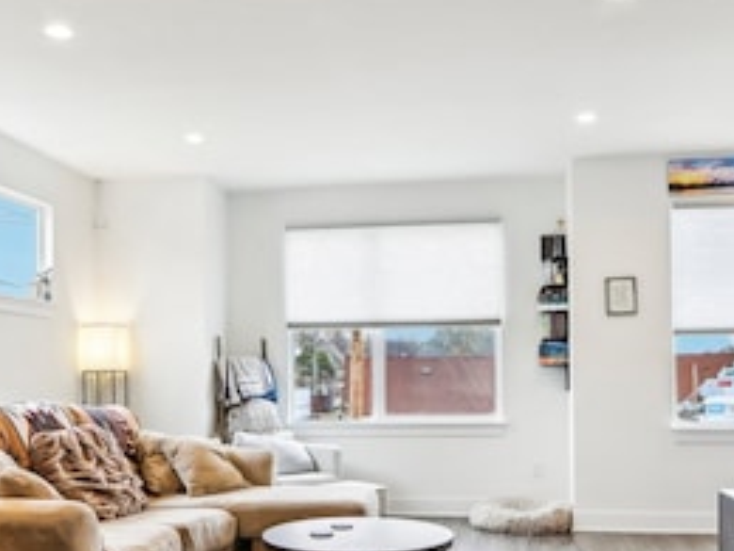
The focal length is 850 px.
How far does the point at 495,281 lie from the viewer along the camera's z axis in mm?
6714

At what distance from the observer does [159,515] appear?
12.2 ft

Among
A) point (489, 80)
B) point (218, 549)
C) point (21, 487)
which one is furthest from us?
point (489, 80)

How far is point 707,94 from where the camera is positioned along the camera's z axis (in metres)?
4.85

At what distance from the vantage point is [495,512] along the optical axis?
5733 mm

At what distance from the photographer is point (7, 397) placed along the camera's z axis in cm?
527

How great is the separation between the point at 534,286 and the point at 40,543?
4718mm

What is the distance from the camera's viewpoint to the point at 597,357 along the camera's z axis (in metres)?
5.94

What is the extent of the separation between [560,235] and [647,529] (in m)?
2.25

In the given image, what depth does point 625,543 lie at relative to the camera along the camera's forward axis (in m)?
5.30

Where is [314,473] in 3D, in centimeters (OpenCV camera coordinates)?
(-36, 140, 580)

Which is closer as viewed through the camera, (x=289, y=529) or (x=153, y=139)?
(x=289, y=529)

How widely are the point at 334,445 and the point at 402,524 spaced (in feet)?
10.3

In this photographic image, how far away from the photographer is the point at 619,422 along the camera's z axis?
5.86 metres

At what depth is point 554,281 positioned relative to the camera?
257 inches

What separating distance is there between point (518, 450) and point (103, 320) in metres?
3.36

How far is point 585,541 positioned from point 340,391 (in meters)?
2.33

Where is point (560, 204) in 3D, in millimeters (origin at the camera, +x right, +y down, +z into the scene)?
(1502, -518, 6670)

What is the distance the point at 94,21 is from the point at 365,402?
12.5 feet

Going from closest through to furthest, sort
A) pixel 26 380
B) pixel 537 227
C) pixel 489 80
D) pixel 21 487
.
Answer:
pixel 21 487
pixel 489 80
pixel 26 380
pixel 537 227

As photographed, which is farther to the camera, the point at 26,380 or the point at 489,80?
the point at 26,380

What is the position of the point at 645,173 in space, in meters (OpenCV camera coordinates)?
(1.95, -0.68, 6.05)
